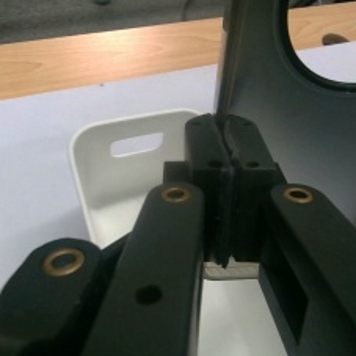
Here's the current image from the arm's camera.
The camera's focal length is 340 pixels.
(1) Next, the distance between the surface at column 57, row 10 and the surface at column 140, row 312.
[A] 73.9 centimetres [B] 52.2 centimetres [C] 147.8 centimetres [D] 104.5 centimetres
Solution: [C] 147.8 centimetres
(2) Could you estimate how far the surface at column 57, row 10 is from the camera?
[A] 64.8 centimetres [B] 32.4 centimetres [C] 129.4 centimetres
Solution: [C] 129.4 centimetres
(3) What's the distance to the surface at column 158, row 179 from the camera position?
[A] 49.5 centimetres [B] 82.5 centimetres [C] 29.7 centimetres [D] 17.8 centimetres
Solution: [C] 29.7 centimetres
